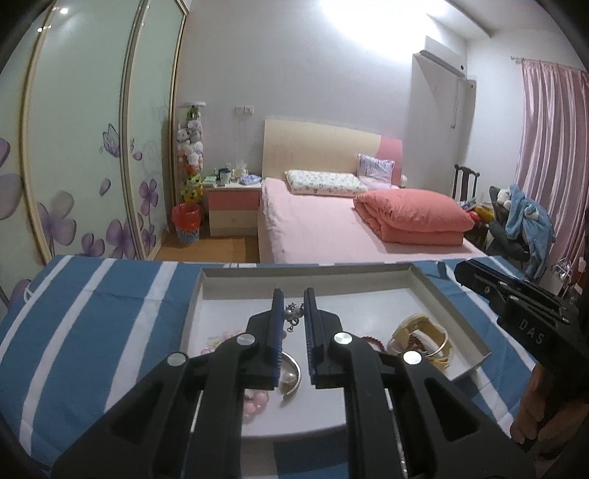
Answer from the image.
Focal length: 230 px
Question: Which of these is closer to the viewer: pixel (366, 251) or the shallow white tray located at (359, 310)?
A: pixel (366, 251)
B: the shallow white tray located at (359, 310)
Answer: B

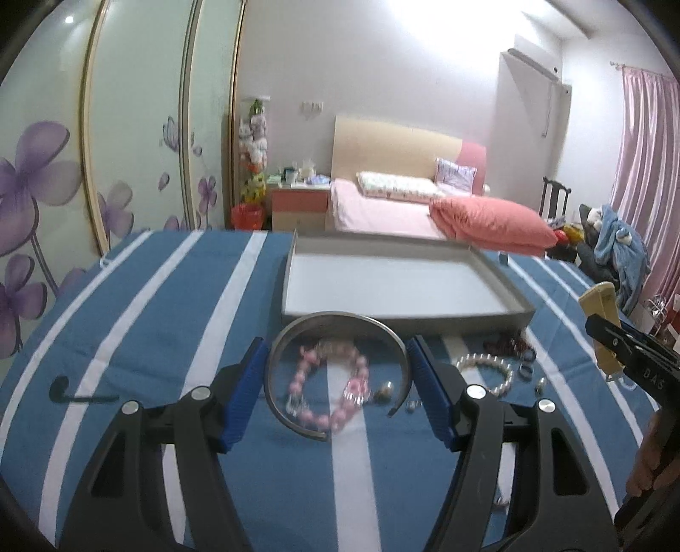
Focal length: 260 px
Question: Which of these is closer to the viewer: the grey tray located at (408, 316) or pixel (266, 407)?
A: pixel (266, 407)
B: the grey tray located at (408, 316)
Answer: A

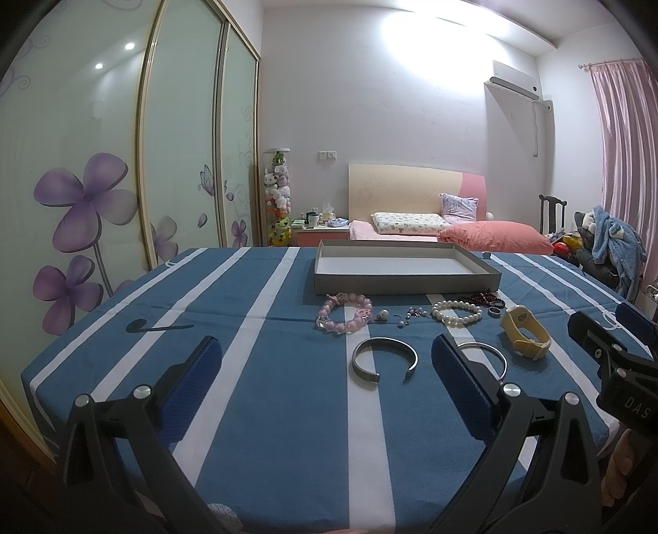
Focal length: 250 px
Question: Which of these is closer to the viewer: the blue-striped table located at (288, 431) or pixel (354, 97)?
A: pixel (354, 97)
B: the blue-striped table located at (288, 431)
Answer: B

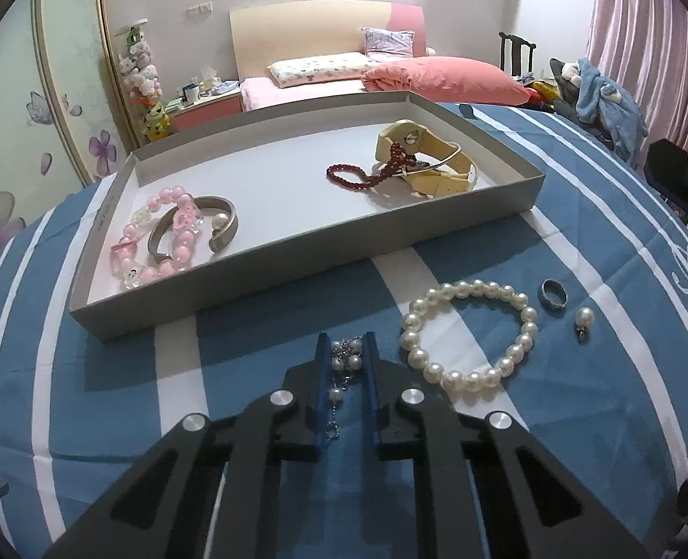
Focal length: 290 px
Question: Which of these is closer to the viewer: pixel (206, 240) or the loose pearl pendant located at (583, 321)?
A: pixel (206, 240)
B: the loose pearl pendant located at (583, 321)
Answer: B

